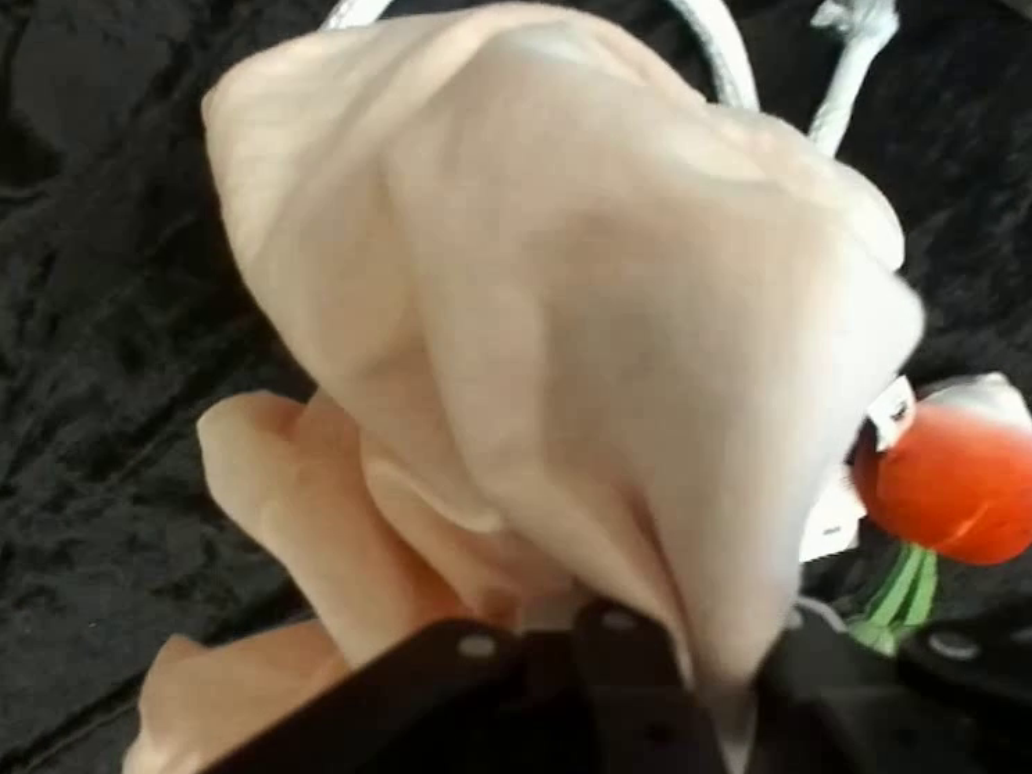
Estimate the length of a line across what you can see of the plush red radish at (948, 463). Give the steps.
Actual span ≈ 7.6 cm
Endpoints: (918, 402), (998, 562)
Span in the image = √((998 − 918)² + (562 − 402)²) = 179 px
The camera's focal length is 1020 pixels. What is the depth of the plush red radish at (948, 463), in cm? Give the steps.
Distance = focal length × actual span / span in the image = 1020 × 7.6 / 179 = 43.3 cm
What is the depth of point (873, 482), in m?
0.45
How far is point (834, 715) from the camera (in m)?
0.10
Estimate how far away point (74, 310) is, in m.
0.39
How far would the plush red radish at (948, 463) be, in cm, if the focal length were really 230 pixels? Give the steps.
Distance = focal length × actual span / span in the image = 230 × 7.6 / 179 = 9.8 cm
